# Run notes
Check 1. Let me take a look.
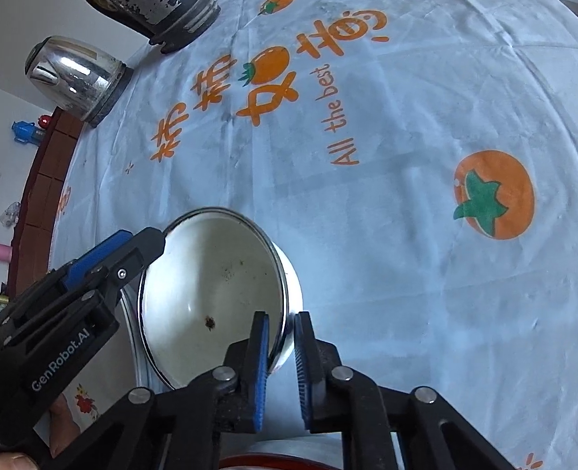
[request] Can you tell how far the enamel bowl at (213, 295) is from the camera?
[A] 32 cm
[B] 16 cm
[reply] B
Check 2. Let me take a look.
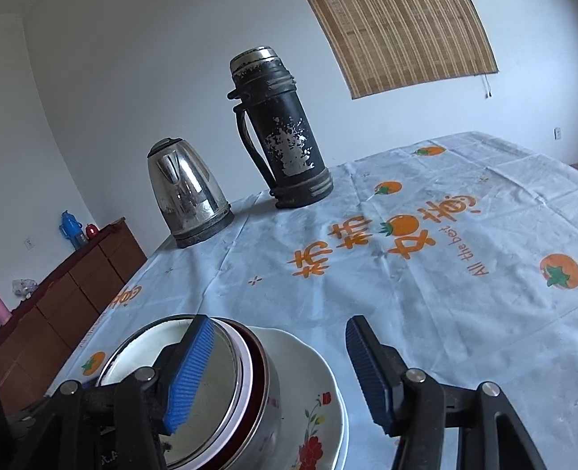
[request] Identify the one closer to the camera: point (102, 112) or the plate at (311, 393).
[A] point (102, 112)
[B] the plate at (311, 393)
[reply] B
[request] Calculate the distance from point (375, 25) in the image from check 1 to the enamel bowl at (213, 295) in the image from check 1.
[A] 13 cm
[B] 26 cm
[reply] B
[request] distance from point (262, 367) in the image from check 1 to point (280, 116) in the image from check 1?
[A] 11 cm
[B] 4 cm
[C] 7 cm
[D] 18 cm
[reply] D
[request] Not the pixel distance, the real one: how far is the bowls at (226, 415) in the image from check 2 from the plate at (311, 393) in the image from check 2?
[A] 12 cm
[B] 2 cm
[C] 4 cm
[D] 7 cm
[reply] D
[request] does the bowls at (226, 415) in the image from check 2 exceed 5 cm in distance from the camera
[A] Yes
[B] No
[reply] A
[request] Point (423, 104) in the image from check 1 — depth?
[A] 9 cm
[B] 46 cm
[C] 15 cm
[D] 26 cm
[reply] C
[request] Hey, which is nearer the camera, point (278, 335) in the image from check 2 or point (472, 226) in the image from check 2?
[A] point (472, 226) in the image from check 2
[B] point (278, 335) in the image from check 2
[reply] B
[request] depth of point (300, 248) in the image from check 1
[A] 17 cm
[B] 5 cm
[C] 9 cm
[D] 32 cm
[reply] A
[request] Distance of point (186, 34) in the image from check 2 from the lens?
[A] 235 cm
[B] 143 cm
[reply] B
